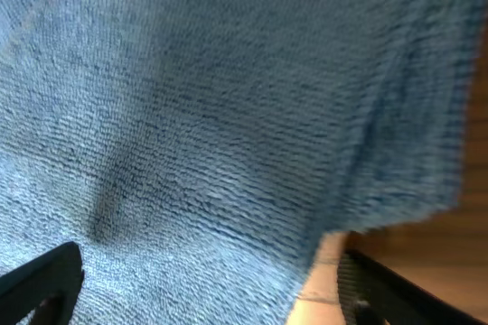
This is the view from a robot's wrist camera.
**How far laterally do the gripper fingers have to travel to be aligned with the blue cloth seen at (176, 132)?**
Something like 1.1 cm left.

**On the wrist camera, does the arm need to shift up or down to be pointed dead at the blue cloth?**
Camera frame says up.

**Given the gripper's current pointing direction, how far ahead of the fingertips is the blue cloth?**
Approximately 2.5 cm.

